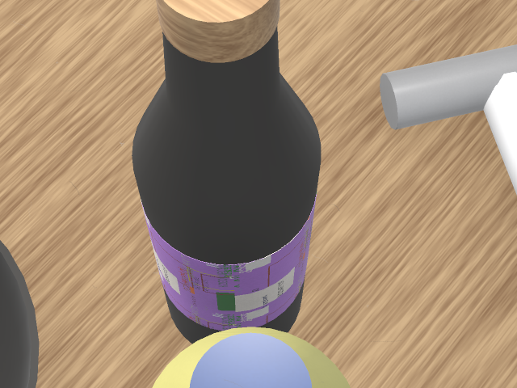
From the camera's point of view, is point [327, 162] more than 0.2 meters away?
Yep
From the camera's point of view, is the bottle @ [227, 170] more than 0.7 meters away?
Nope
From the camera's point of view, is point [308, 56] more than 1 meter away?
Nope
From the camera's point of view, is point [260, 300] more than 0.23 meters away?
Yep
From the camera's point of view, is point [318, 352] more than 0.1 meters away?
Yep
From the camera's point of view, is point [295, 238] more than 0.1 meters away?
Yep
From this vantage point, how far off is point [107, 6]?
Approx. 0.503 meters
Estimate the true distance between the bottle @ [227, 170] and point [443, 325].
Approx. 0.189 meters
